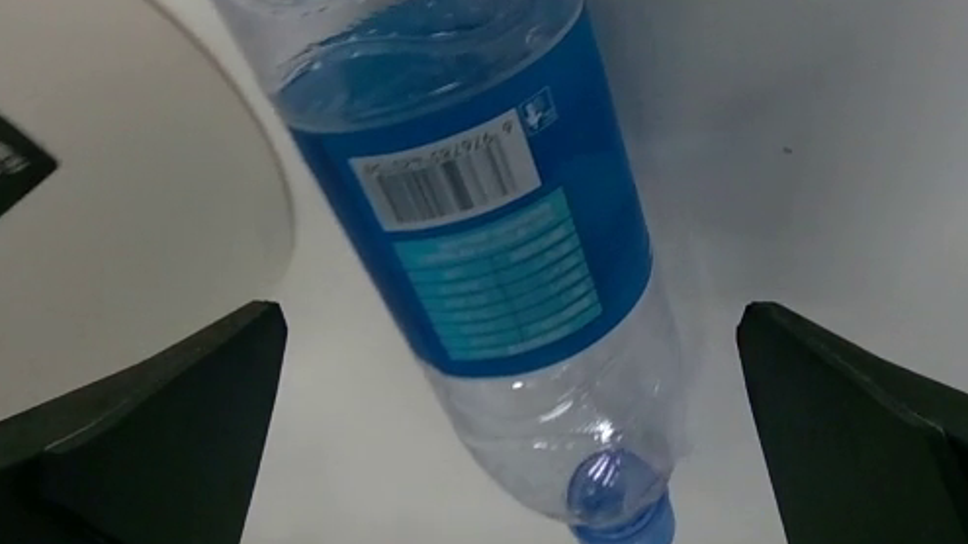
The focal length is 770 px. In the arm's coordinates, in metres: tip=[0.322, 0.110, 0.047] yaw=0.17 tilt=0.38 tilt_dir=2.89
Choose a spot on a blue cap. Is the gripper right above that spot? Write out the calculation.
Blue cap: at (613, 478)
Going straight down, the gripper lands at: (510, 313)
Offset right in the picture: about 0.023 m
Offset up in the picture: about -0.070 m
Picture right, in the arm's axes = (cos(yaw), sin(yaw)) = (cos(0.17), sin(0.17)) = (0.986, 0.169)
Picture up, in the arm's axes = (-sin(yaw), cos(yaw)) = (-0.169, 0.986)
Move = offset right * picture right + offset up * picture up = 0.023 * (0.986, 0.169) + (-0.070) * (-0.169, 0.986) = (0.035, -0.065) m
Target = tip + move = (0.322, 0.110) + (0.035, -0.065) = (0.357, 0.045) m
Distance to move = sqrt(0.035^2 + (-0.065)^2) = 0.074 m
Lined up (within 0.02 m)? 0.074 >= 0.02, so no
